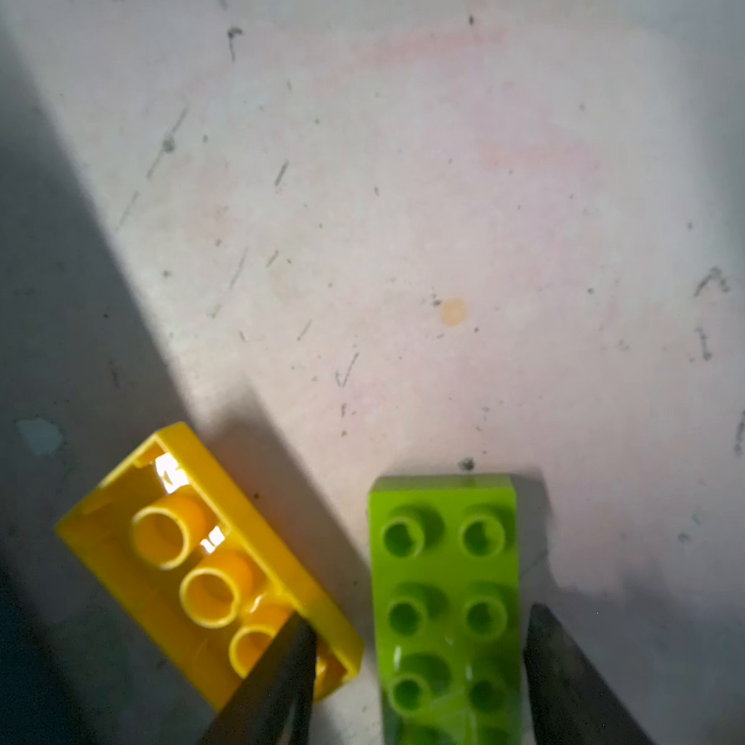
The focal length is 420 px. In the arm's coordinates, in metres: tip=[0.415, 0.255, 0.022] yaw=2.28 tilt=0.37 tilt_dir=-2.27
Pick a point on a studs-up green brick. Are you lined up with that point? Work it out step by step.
Studs-up green brick: pixel (444, 521)
Spot straight below the gripper: (408, 629)
Error right in the image: about 0.008 m
Error up in the image: about 0.026 m
Image right, in the arm's axes = (cos(yaw), sin(yaw)) = (cos(2.28), sin(2.28)) = (-0.651, 0.759)
Image up, in the arm's axes = (-sin(yaw), cos(yaw)) = (-0.759, -0.651)
Move = error right * image right + error up * image up = 0.008 * (-0.651, 0.759) + 0.026 * (-0.759, -0.651) = (-0.025, -0.011) m
Target = tip + move = (0.415, 0.255) + (-0.025, -0.011) = (0.390, 0.244) m
Length of the move = sqrt((-0.025)^2 + (-0.011)^2) = 0.027 m
Lined up (within 0.02 m)? 0.027 >= 0.02, so no
